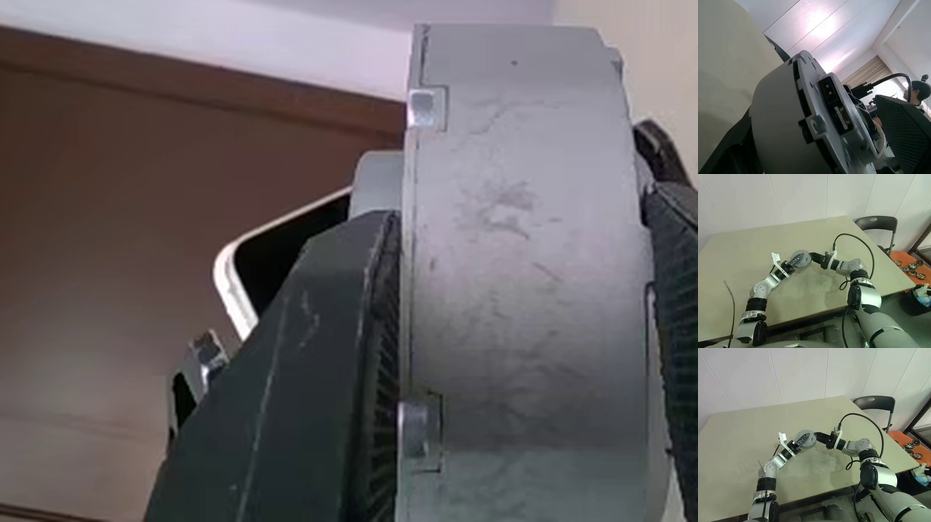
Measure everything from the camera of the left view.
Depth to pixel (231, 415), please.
approx. 7.0 centimetres
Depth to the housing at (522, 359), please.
approx. 9.3 centimetres
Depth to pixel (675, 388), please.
approx. 8.7 centimetres
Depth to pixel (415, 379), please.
approx. 9.4 centimetres
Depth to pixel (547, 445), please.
approx. 9.6 centimetres
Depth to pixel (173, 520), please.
approx. 6.4 centimetres
